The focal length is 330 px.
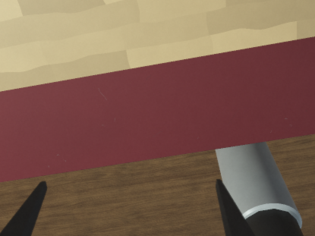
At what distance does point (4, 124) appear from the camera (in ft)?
1.264

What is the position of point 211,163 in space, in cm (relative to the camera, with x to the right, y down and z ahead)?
(19.9, 16.7, 121.8)

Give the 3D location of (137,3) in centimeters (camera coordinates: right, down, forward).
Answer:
(-1.9, -10.8, 31.1)

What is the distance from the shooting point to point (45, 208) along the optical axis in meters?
1.345

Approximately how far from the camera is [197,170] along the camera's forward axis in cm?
123.6

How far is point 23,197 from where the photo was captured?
1.314 m

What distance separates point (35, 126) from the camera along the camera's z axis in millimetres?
386

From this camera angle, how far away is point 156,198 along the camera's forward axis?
1.312 metres

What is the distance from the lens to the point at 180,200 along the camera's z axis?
1317 millimetres

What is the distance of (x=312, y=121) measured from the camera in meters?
0.378

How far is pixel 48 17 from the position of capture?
0.319 metres
